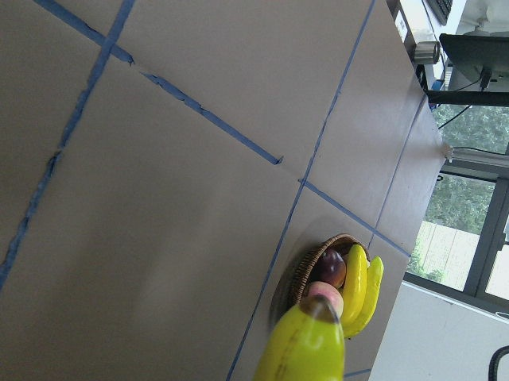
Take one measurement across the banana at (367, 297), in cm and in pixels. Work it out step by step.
Physical size ≈ 15.9 cm
Endpoints: (350, 338), (382, 263)
Apparent size = √((382 - 350)² + (338 - 263)²) = 82 px
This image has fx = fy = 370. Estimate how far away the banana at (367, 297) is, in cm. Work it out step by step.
Distance = focal length × physical size / apparent size = 370 × 15.9 / 82 = 71.7 cm
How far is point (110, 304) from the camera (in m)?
0.404
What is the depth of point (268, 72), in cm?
51.4
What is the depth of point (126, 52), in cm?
35.5
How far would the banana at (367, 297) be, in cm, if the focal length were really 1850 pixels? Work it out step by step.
Distance = focal length × physical size / apparent size = 1850 × 15.9 / 82 = 358.7 cm
